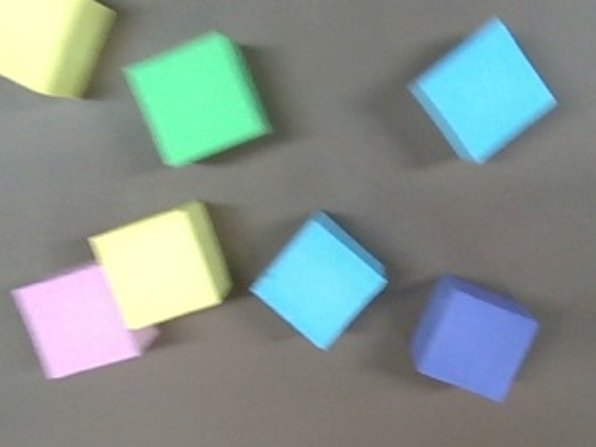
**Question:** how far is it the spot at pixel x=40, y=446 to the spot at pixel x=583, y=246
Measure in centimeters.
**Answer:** That's roughly 42.3 cm.

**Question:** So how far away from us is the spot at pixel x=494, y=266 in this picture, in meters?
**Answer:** The spot at pixel x=494, y=266 sits about 0.541 m away.

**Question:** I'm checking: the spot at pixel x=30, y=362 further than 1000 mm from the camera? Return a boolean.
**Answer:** False

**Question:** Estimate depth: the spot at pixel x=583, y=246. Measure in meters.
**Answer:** Roughly 0.536 m.

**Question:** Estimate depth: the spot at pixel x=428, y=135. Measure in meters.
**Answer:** About 0.534 m from the camera.

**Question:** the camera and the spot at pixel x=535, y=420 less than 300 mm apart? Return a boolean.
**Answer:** False

